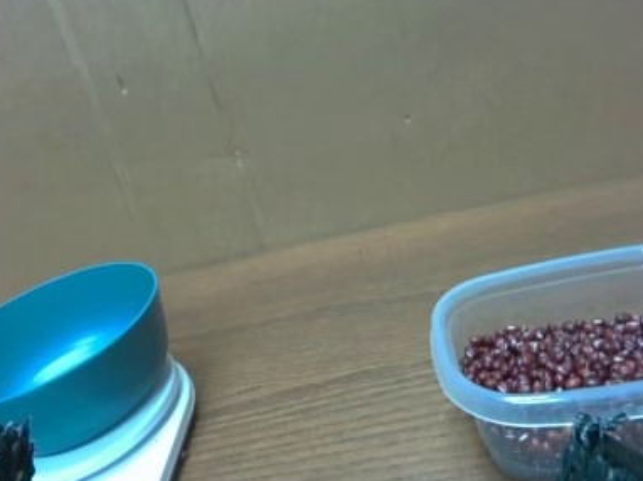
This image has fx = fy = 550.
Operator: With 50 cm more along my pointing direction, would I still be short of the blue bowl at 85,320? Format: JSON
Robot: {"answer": false}
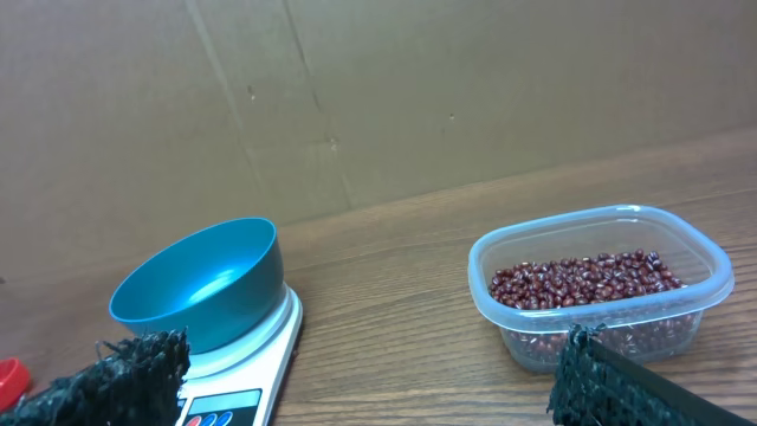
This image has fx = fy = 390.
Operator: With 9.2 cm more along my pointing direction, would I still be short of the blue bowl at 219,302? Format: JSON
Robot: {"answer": true}
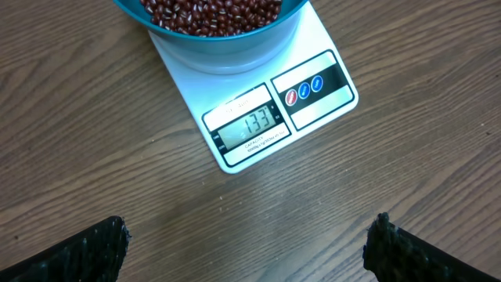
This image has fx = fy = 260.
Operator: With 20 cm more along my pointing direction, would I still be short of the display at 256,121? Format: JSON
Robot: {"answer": false}
